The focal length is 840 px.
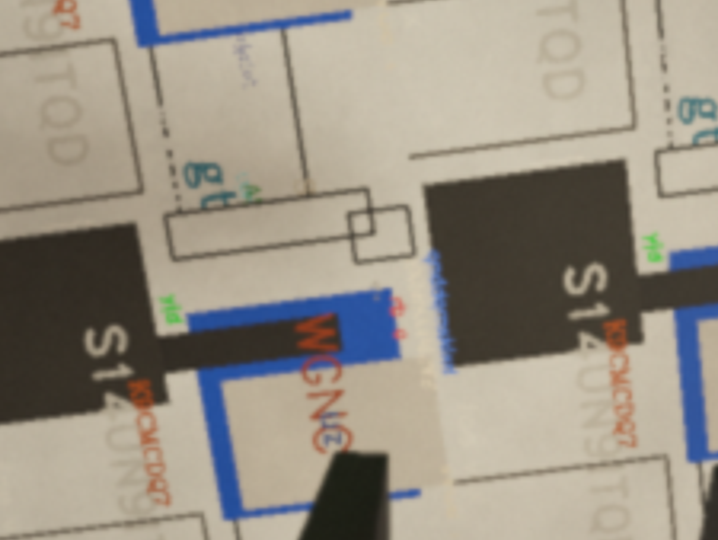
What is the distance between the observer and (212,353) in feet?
0.78

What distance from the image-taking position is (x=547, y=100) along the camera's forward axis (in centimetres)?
21.4

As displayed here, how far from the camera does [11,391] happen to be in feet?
0.80

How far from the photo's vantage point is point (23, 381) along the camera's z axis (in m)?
0.24

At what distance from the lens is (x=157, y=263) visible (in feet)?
0.77

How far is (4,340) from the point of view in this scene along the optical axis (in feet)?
0.79

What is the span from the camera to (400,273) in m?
0.23

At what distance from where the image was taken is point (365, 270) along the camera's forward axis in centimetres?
22.8
